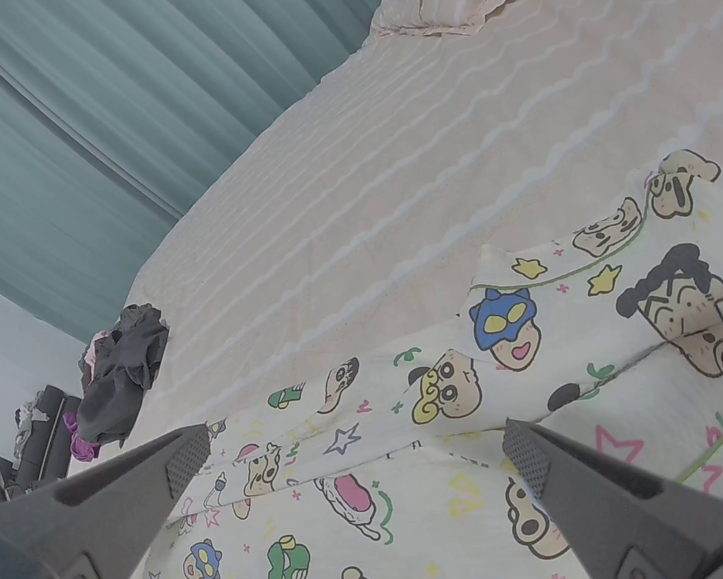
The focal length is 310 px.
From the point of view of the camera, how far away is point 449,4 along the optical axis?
18.73 inches

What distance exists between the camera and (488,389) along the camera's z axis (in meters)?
0.154

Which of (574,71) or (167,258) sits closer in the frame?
(574,71)

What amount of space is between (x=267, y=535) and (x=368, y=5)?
1.811 metres

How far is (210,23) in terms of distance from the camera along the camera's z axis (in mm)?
999

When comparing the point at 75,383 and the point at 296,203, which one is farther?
the point at 75,383

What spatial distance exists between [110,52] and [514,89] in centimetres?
168.1

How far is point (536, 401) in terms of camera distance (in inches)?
5.38

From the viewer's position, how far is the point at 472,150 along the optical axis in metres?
0.294

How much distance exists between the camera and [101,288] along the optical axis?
5.684 feet

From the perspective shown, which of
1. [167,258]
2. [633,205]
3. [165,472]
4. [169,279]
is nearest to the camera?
[165,472]

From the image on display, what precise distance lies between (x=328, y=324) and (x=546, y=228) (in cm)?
20.6

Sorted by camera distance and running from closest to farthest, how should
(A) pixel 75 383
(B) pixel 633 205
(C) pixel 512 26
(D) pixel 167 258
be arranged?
(B) pixel 633 205 → (C) pixel 512 26 → (D) pixel 167 258 → (A) pixel 75 383

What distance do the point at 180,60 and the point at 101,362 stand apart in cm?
130.8

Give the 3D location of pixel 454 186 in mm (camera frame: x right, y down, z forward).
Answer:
(90, -99, 287)

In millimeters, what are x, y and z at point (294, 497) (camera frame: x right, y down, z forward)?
(-46, 148, 197)

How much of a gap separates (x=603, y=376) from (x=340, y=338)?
20.5 cm

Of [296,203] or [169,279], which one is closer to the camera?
[296,203]

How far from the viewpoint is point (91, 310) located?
182.0 centimetres

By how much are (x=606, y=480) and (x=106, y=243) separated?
2210mm

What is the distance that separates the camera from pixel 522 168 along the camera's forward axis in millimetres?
243

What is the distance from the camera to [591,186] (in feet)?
0.634

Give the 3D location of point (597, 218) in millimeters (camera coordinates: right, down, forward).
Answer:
(162, -47, 182)
